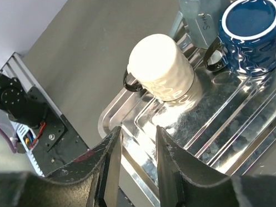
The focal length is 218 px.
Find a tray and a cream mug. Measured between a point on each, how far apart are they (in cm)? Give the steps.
Tray: pixel (244, 127), depth ≈ 32.0 cm
Cream mug: pixel (161, 66), depth ≈ 31.9 cm
Offset in the image plane ≈ 15.3 cm
Depth offset = 32.0 - 31.9 = 0.1 cm
Total distance = √(offset in the image plane² + depth offset²) = √(15.3² + 0.1²) = 15.3 cm
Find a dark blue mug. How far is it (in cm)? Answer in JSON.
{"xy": [251, 32], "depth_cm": 27.5}
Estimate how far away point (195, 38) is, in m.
0.38
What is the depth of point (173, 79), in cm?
33.6
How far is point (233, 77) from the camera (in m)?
0.35
